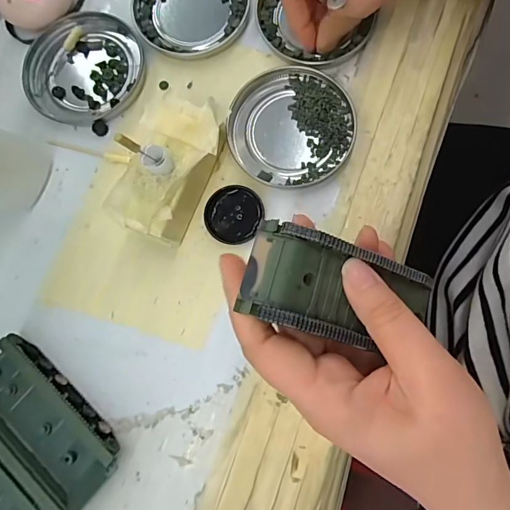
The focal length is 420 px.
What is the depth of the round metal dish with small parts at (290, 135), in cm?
26.7
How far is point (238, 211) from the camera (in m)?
0.25
